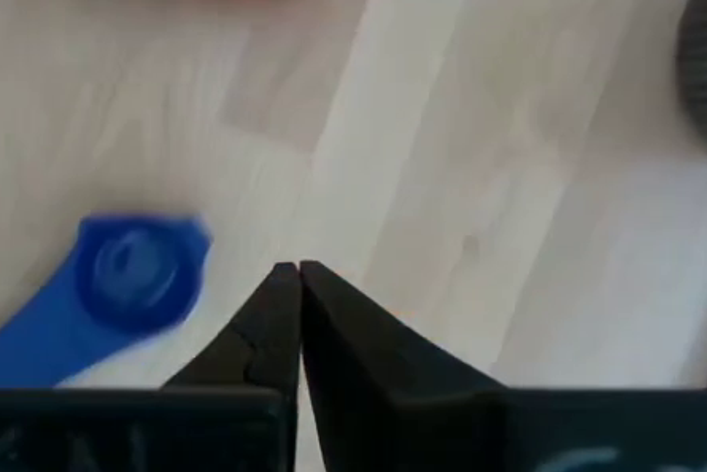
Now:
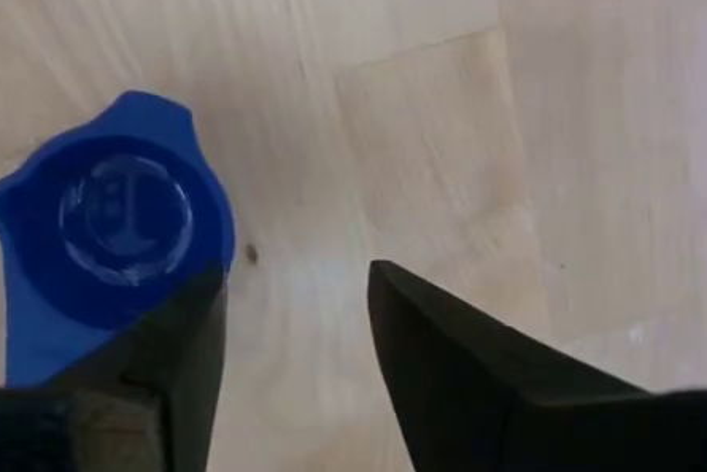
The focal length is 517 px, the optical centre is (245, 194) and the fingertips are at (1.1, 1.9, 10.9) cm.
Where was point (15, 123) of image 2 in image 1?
[111, 173]
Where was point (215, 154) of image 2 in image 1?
[210, 270]
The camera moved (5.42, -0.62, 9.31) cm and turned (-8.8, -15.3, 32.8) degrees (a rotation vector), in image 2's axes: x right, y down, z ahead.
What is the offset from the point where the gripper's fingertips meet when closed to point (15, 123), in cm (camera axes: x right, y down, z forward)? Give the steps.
In image 1: (111, 173)
Lens distortion: small
Corrected for the turn = (111, 173) rotated by (8.8, 15.3, -32.8) degrees = (232, 135)
Parallax in x = 232 − 15 = 217 px
Pixels from centre = 232 − 245 = -13 px
Depth = (focal length × move right − pixels from centre × move ahead) / parallax = (517 × 5.42 − (-13) × 9.31) / 217 = (2802.14 − (-121.03)) / 217 = 2923.17 / 217 = 13.5 cm
Right of the camera = (x − centre x) × depth / focal length = (15 − 245) × 13.5 / 517 = -6.0 cm
Down from the camera = (y − centre y) × depth / focal length = (123 − 194) × 13.5 / 517 = -1.9 cm
From the fingertips = (right, down, depth) − fingertips = (-6.0, -1.9, 13.5) − (1.1, 1.9, 10.9) = (-7.1, -3.8, 2.6) cm
Between the fingers? no
